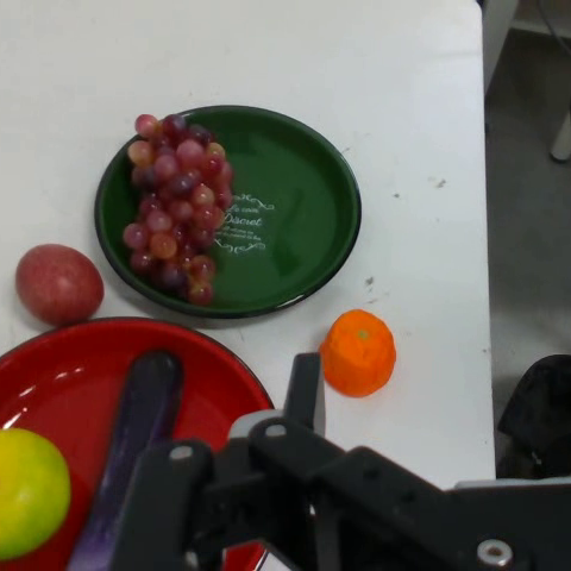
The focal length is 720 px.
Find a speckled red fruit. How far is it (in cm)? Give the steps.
Location: (60, 286)
Edges: (41, 319), (75, 250)
Size in the image = sqrt((75 - 41)^2 + (319 - 250)^2) = 77 px
Real size: about 5.6 cm
Depth = focal length * real size / size in the image = 720 * 5.6 / 77 = 52.4 cm
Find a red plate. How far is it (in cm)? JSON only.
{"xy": [55, 387], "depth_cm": 53.7}
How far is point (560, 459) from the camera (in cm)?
98.6
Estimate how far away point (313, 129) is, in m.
0.70
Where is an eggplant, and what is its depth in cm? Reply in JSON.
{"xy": [150, 401], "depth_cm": 50.7}
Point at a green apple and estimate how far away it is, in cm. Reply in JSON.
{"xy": [25, 472], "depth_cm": 45.1}
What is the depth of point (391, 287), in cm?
62.1
